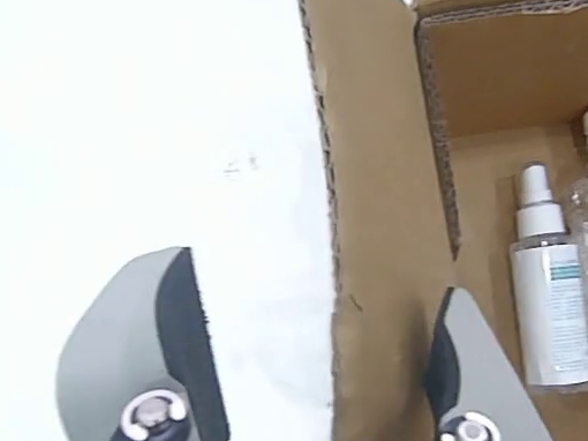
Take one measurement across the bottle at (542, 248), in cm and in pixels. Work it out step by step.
Actual size ~ 12.6 cm
Opposite edges: (532, 164), (561, 391)
Size in the image = sqrt((561 - 532)**2 + (391 - 164)**2) = 229 px
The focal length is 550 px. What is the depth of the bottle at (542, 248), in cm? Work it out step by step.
Depth = focal length * actual size / size in the image = 550 * 12.6 / 229 = 30.3 cm
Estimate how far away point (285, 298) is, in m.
0.336
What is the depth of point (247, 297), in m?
0.335
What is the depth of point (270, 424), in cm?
33.6
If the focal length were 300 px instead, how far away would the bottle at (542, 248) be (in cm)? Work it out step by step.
Depth = focal length * actual size / size in the image = 300 * 12.6 / 229 = 16.5 cm
